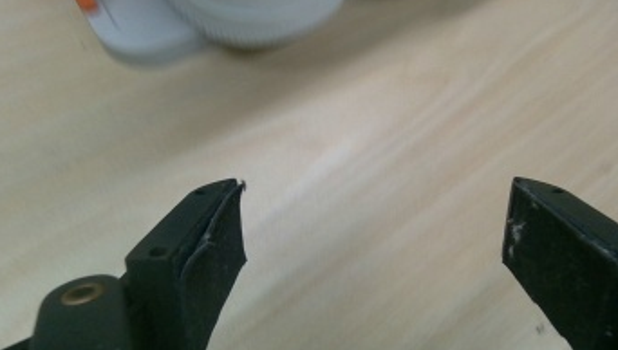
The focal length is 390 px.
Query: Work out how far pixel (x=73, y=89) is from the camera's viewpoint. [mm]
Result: 186 mm
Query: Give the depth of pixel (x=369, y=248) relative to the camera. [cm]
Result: 17.0 cm
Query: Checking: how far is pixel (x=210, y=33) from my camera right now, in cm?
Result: 18.0 cm
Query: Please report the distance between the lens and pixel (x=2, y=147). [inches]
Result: 6.9 in
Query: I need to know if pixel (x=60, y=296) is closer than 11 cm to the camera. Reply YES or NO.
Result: YES
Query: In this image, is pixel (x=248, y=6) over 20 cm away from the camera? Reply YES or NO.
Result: NO
